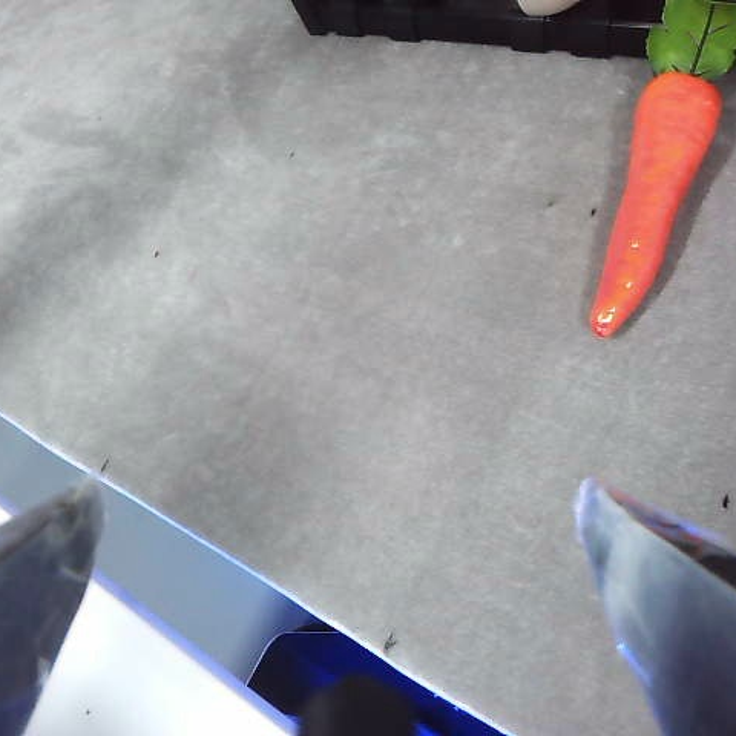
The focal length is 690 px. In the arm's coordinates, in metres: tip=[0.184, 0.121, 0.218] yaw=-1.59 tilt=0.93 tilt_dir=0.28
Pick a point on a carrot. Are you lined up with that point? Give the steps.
Carrot: at (704, 39)
Where the gripper would land if it went straight down: (513, 643)
Gap right in the picture ≈ 0.131 m
Gap up in the picture ≈ 0.268 m
Picture right, in the arm's axes = (cos(yaw), sin(yaw)) = (cos(-1.59), sin(-1.59)) = (-0.019, -1.000)
Picture up, in the arm's axes = (-sin(yaw), cos(yaw)) = (1.000, -0.019)
Move = gap right · picture right + gap up · picture up = 0.131 · (-0.019, -1.000) + 0.268 · (1.000, -0.019) = (0.266, -0.136) m
New position = tip + move = (0.184, 0.121) + (0.266, -0.136) = (0.450, -0.015) m
Length of the move = √(0.266² + (-0.136)²) = 0.299 m
Lined up (within 0.02 m)? 0.299 ≥ 0.02, so no
